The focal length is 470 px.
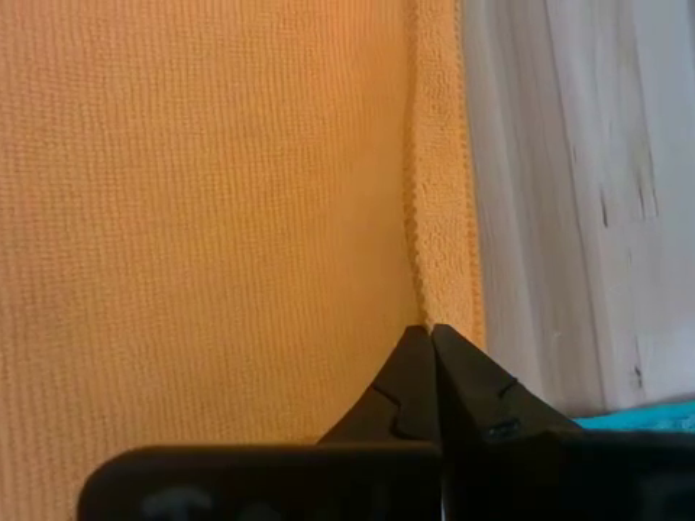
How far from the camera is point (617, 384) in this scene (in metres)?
0.200

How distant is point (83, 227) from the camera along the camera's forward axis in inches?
4.84

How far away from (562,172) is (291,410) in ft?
0.466

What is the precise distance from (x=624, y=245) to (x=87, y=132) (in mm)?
210

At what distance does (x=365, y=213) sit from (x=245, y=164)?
0.040 meters

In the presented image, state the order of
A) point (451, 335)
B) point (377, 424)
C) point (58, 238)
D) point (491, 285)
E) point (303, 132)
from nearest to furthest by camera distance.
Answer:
point (377, 424) < point (451, 335) < point (58, 238) < point (303, 132) < point (491, 285)

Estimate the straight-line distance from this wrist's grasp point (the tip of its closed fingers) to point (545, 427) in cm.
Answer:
4.9

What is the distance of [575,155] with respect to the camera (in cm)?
19.3

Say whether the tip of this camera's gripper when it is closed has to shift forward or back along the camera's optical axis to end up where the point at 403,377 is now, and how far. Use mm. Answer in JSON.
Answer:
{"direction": "back", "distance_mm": 32}

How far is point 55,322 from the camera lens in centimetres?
12.0

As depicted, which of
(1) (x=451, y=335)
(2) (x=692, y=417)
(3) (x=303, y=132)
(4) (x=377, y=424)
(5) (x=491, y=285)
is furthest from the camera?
(2) (x=692, y=417)

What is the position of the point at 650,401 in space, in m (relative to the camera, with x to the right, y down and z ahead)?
(0.142, 0.066, 0.208)

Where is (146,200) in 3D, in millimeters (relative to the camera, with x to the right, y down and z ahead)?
(-54, -16, 129)

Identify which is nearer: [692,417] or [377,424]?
[377,424]

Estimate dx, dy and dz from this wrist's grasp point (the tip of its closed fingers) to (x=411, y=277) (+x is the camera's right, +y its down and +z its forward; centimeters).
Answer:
(0.5, -1.4, 4.8)

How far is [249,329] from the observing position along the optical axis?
139 millimetres

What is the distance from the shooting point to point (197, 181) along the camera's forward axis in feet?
0.440

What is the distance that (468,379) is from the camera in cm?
7.6

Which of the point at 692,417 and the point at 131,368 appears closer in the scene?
the point at 131,368

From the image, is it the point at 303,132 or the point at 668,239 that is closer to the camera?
the point at 303,132

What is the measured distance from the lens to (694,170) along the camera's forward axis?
0.225 metres

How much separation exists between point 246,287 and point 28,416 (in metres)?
0.061

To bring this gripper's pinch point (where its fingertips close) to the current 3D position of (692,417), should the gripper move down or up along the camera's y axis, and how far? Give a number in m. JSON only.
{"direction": "down", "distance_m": 0.057}

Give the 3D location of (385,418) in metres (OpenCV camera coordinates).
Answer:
(0.005, 0.021, 0.063)

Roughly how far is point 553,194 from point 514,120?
0.034 meters

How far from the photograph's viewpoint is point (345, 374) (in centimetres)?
14.8

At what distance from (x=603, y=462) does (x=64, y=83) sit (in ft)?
0.451
